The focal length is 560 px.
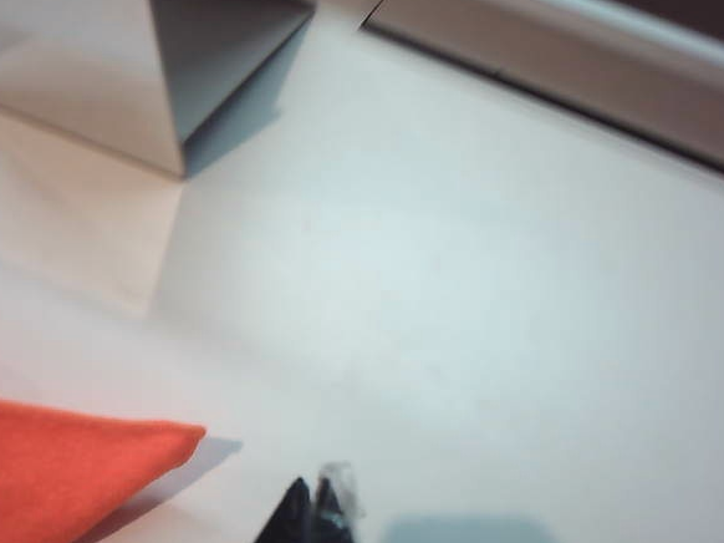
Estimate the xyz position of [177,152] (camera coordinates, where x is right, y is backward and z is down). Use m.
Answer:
(-0.112, -0.346, -0.072)

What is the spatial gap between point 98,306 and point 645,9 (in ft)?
1.578

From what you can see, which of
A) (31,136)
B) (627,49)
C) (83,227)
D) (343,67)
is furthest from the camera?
(627,49)

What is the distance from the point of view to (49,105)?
1.180 ft

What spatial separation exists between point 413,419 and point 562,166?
0.224 m

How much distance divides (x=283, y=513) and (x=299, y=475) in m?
0.216

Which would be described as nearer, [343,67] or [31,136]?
[31,136]

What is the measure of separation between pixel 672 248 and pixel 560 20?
0.240m

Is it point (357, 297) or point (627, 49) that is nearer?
point (357, 297)

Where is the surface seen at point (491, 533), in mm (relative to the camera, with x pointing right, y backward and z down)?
(65, -282, 130)

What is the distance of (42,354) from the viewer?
0.309m

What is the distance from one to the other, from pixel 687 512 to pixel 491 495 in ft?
0.343

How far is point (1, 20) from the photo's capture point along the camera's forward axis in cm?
30.2

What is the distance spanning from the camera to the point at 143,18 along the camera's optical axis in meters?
0.268

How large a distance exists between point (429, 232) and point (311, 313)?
0.323 ft

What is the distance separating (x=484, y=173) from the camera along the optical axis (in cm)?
40.4

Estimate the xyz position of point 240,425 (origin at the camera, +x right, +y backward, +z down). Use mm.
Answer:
(-64, -299, 81)

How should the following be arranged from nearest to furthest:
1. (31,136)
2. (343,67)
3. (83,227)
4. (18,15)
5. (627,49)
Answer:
(18,15) → (83,227) → (31,136) → (343,67) → (627,49)

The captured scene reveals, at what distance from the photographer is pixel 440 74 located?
0.454 metres

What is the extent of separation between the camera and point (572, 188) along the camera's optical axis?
405 millimetres

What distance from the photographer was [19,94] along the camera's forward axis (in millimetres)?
362

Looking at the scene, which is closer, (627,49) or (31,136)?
(31,136)

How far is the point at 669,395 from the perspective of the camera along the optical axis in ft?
1.082
